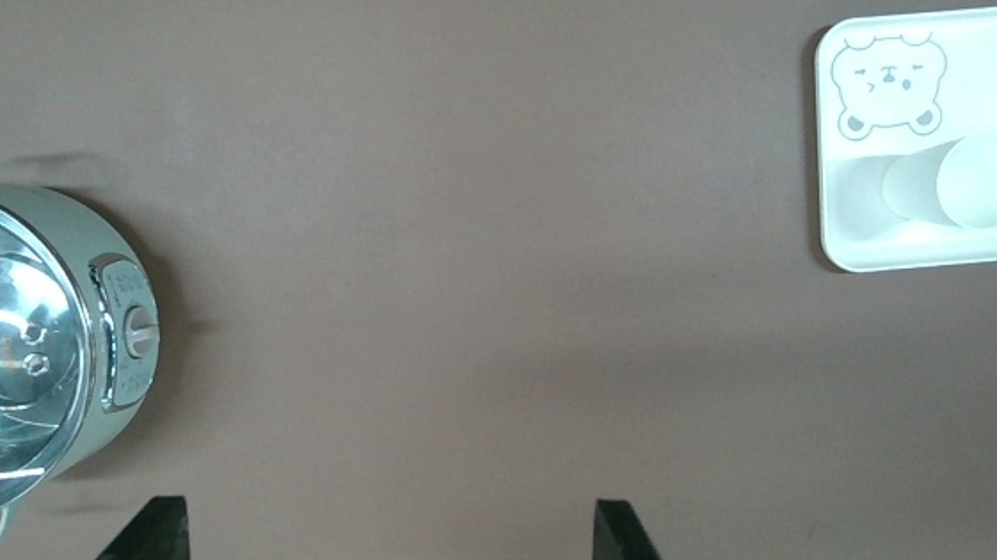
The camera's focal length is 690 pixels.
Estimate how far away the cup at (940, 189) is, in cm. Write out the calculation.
Real size ≈ 6.3 cm
Opposite edges: (940, 144), (940, 223)
Size in pixels = 223 − 144 = 79 px
Distance = focal length × real size ÷ size in pixels = 690 × 6.3 ÷ 79 = 55.0 cm
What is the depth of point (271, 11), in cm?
60.0
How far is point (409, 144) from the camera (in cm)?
61.0
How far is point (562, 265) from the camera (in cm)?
62.0
